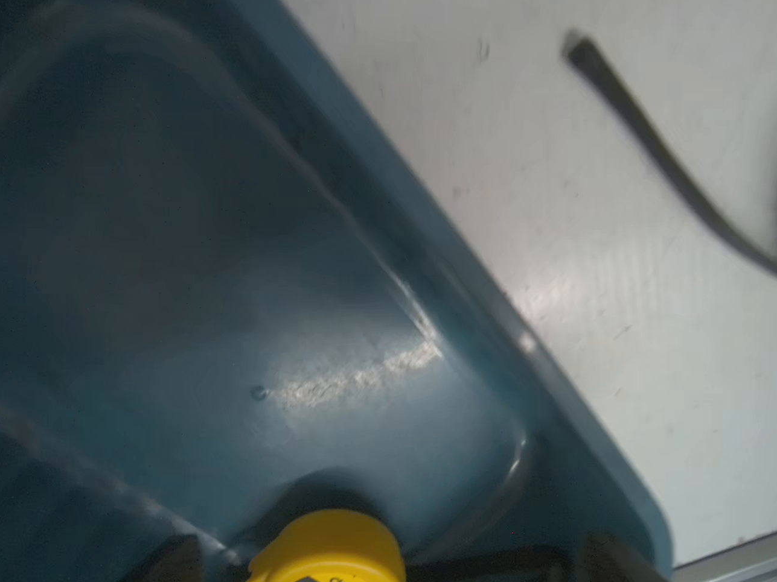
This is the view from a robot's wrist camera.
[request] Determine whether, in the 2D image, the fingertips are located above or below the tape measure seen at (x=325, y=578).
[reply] above
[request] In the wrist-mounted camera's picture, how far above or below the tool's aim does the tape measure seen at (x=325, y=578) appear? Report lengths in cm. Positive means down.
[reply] +6.4
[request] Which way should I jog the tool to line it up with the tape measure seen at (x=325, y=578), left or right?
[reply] left
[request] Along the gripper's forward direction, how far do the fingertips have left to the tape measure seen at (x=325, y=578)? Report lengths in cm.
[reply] 2.9
